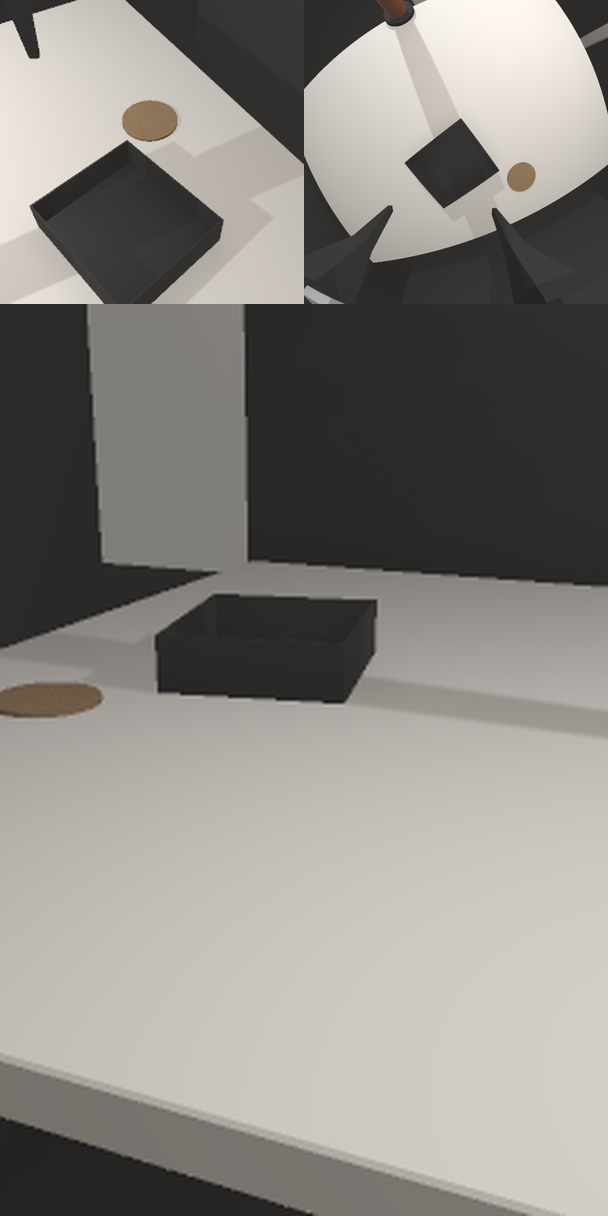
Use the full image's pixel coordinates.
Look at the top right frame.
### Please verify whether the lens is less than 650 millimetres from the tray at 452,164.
Yep.

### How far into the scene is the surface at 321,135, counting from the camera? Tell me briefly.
Around 417 millimetres.

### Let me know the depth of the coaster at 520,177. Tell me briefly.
It's roughly 429 millimetres from the lens.

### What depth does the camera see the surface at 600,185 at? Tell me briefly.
Roughly 1311 millimetres.

